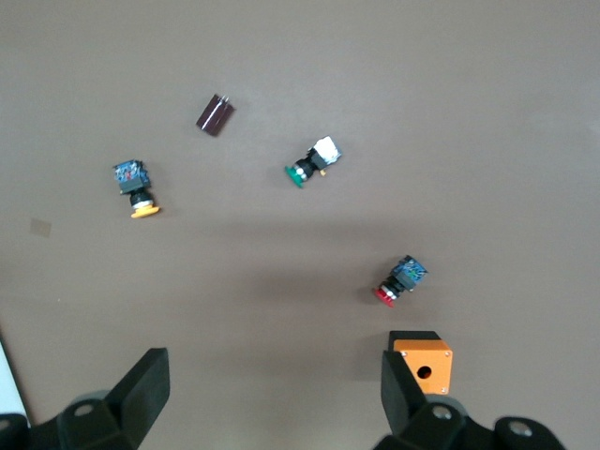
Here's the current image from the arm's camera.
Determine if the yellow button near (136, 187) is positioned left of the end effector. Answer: yep
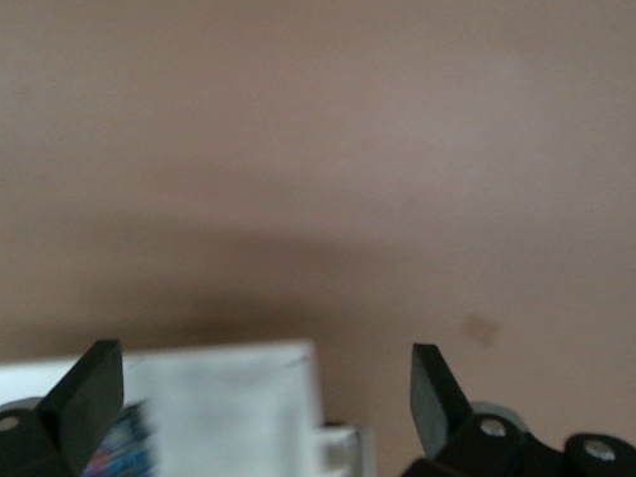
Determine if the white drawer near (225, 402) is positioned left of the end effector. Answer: yep
